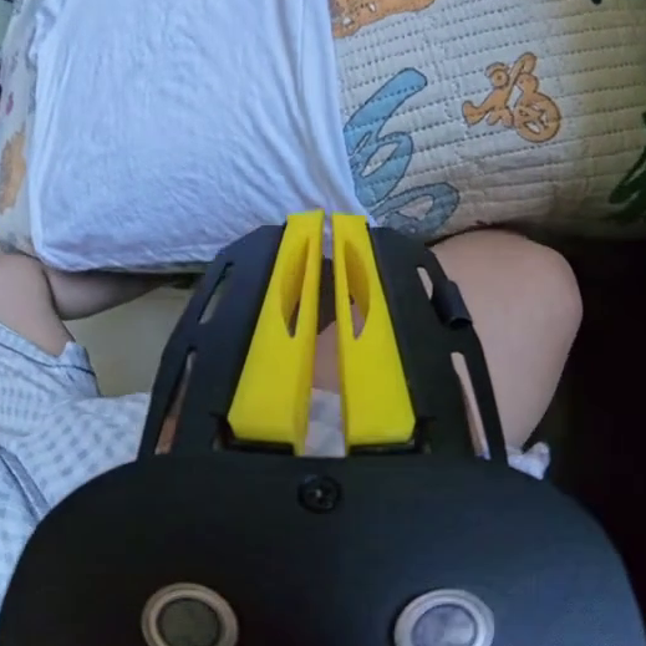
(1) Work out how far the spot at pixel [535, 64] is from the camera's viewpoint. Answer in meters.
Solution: 0.162 m
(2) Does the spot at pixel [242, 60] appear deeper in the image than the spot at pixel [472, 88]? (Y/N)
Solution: Y
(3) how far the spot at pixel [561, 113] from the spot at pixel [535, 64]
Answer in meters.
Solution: 0.039 m
